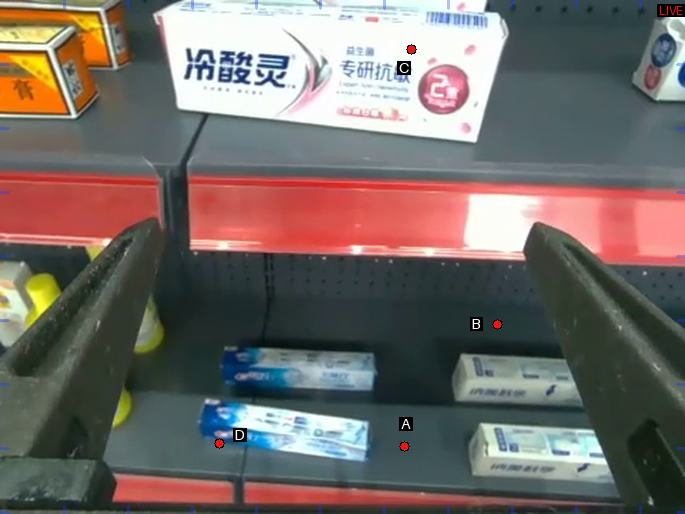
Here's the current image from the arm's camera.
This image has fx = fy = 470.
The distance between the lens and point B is 73.2 centimetres.
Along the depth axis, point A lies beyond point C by 32.7 centimetres.
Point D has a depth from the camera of 56.2 centimetres.
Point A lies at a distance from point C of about 47.7 centimetres.
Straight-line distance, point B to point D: 44.2 centimetres.
